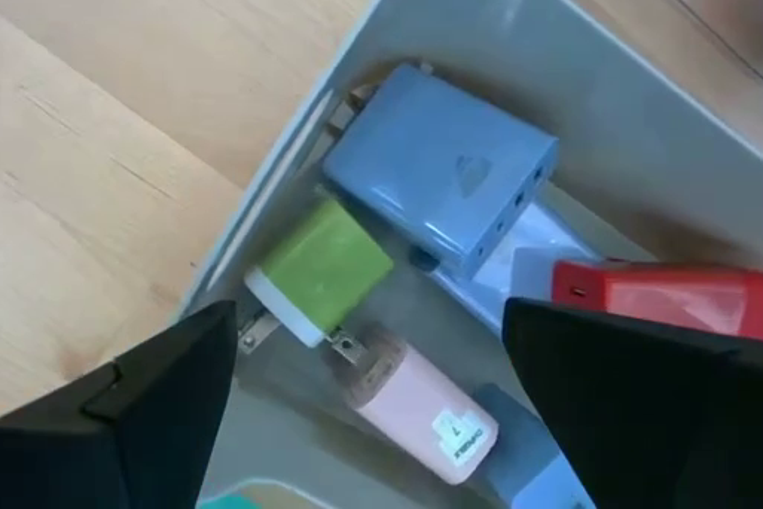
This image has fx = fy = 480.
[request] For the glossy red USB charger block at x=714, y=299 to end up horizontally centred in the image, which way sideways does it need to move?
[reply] left
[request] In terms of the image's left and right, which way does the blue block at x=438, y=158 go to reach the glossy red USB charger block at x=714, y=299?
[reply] right
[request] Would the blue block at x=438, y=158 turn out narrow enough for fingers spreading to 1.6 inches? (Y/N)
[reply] N
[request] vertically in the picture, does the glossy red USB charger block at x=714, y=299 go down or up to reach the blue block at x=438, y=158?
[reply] up
